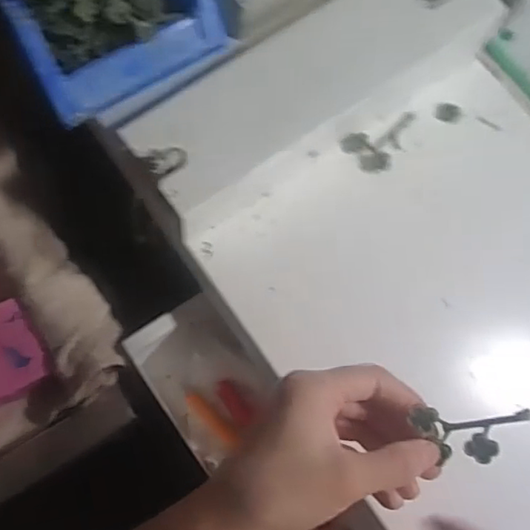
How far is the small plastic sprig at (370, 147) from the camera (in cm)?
40.6
